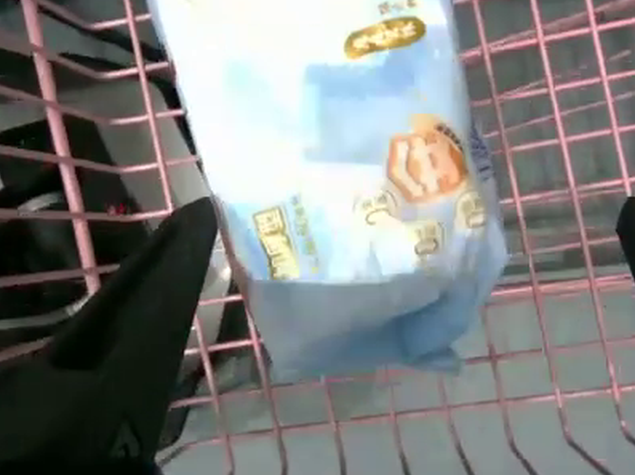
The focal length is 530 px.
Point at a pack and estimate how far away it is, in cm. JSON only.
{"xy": [343, 155], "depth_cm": 13.5}
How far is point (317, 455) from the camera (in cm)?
85.8
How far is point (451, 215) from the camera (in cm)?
13.5
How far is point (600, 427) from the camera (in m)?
0.812
